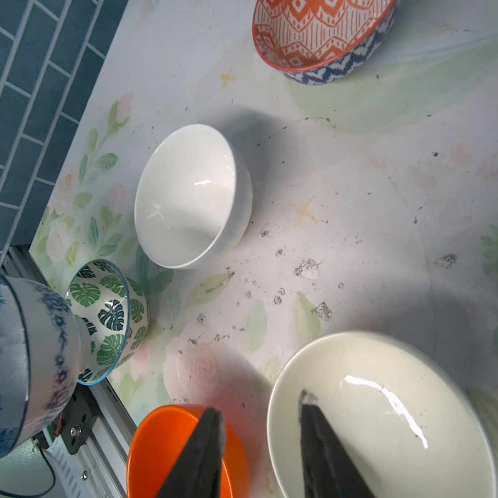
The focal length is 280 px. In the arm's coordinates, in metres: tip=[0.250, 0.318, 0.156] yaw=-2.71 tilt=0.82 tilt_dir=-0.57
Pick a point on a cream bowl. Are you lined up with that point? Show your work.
Cream bowl: at (193, 206)
Going straight down, the gripper lands at: (338, 367)
Gap right in the image ≈ -0.144 m
Gap up in the image ≈ 0.138 m
Image right, in the arm's axes = (cos(yaw), sin(yaw)) = (cos(-2.71), sin(-2.71)) = (-0.908, -0.418)
Image up, in the arm's axes = (-sin(yaw), cos(yaw)) = (0.418, -0.908)
Move = gap right × image right + gap up × image up = -0.144 × (-0.908, -0.418) + 0.138 × (0.418, -0.908) = (0.188, -0.065) m
Goal = tip + move = (0.250, 0.318) + (0.188, -0.065) = (0.438, 0.253) m
Length of the move = √(0.188² + (-0.065)²) = 0.199 m
Lined up (within 0.02 m)? 0.199 ≥ 0.02, so no
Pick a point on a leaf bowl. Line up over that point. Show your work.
Leaf bowl: at (104, 296)
Going straight down, the gripper lands at: (338, 367)
Gap right in the image ≈ -0.265 m
Gap up in the image ≈ 0.051 m
Image right, in the arm's axes = (cos(yaw), sin(yaw)) = (cos(-2.71), sin(-2.71)) = (-0.908, -0.418)
Image up, in the arm's axes = (-sin(yaw), cos(yaw)) = (0.418, -0.908)
Move = gap right × image right + gap up × image up = -0.265 × (-0.908, -0.418) + 0.051 × (0.418, -0.908) = (0.262, 0.064) m
Goal = tip + move = (0.250, 0.318) + (0.262, 0.064) = (0.512, 0.382) m
Length of the move = √(0.262² + 0.064²) = 0.270 m
Lined up already (within 0.02 m)? 0.270 ≥ 0.02, so no
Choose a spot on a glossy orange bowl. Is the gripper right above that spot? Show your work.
Glossy orange bowl: at (165, 429)
Going straight down, the gripper lands at: (338, 367)
Gap right in the image ≈ -0.152 m
Gap up in the image ≈ -0.061 m
Image right, in the arm's axes = (cos(yaw), sin(yaw)) = (cos(-2.71), sin(-2.71)) = (-0.908, -0.418)
Image up, in the arm's axes = (-sin(yaw), cos(yaw)) = (0.418, -0.908)
Move = gap right × image right + gap up × image up = -0.152 × (-0.908, -0.418) + (-0.061) × (0.418, -0.908) = (0.113, 0.119) m
Goal = tip + move = (0.250, 0.318) + (0.113, 0.119) = (0.363, 0.437) m
Length of the move = √(0.113² + 0.119²) = 0.164 m
Lined up (within 0.02 m)? 0.164 ≥ 0.02, so no
